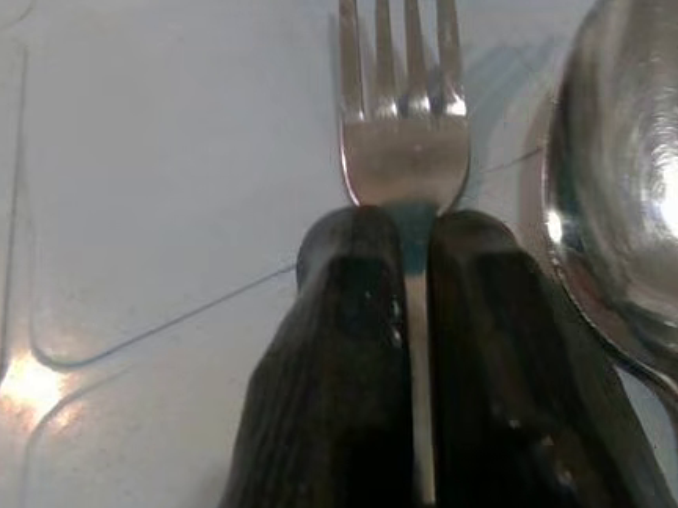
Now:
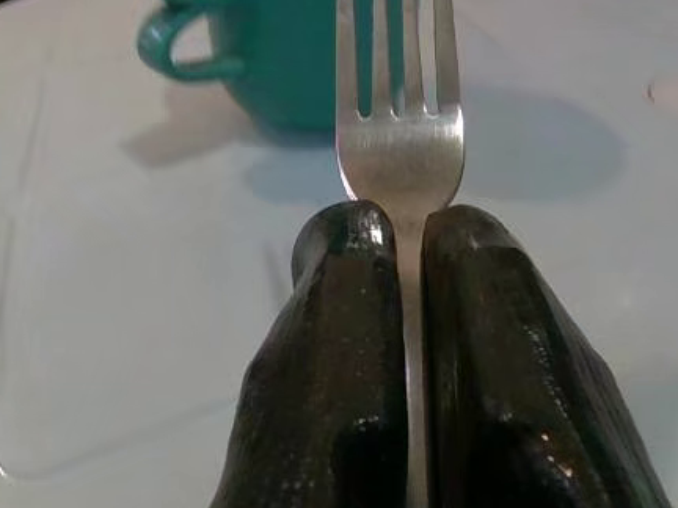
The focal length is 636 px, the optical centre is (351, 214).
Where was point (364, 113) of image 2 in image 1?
on the gripper
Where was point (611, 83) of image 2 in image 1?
out of view
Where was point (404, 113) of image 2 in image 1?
moved
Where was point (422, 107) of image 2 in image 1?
moved
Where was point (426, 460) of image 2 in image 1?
on the gripper
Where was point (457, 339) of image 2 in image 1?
on the gripper
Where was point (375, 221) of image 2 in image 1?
on the gripper
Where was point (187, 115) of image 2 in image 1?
out of view
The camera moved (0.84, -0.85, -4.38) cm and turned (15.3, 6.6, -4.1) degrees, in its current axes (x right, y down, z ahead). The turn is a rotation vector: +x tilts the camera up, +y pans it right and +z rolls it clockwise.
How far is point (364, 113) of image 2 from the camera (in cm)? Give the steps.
Same point in image 1: it moves with the camera, so can't triangulate
Estimated depth ≈ 13.2 cm
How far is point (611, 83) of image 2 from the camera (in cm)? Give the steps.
Same point in image 1: out of view, so can't triangulate
Estimated depth ≈ 27.2 cm
